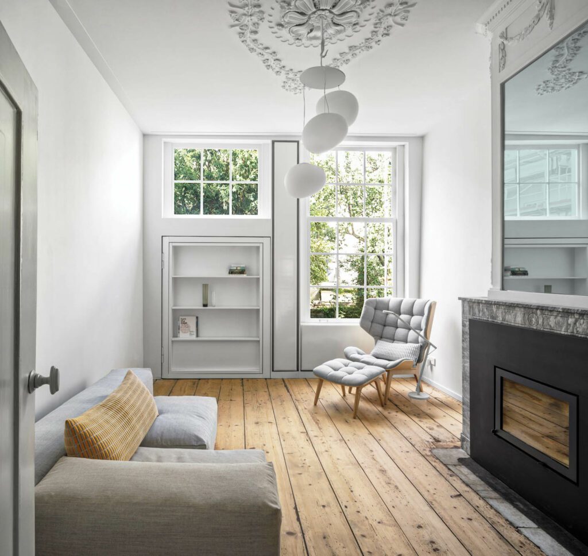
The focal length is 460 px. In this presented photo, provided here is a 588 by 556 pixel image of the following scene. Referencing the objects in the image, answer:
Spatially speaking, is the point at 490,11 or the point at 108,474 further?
the point at 490,11

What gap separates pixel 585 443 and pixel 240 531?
1.57 metres

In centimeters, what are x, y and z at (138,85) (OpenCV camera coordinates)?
(-132, -164, 393)

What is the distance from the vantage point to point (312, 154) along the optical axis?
5.46 meters

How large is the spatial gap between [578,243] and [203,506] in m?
1.92

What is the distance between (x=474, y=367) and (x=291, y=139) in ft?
11.3

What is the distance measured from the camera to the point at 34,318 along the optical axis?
1221mm

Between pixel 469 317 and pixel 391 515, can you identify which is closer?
pixel 391 515

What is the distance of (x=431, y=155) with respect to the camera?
5148 mm

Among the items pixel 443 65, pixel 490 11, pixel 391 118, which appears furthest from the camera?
pixel 391 118

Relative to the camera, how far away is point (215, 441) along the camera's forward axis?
118 inches

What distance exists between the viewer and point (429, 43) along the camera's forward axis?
3205 mm

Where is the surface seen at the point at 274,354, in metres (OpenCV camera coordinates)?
(-0.23, 0.89, 5.37)

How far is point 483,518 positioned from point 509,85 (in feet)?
7.81

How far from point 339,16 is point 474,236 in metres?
2.25

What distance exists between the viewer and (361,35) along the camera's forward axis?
3.07m

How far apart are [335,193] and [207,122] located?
170cm

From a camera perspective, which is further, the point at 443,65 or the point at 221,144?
the point at 221,144

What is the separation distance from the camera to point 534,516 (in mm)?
2273

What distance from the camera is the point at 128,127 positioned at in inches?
180

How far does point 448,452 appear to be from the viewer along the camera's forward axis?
122 inches

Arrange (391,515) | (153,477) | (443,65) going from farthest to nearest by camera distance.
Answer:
(443,65), (391,515), (153,477)

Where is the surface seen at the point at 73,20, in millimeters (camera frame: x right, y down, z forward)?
(-1372, -1601, 2865)
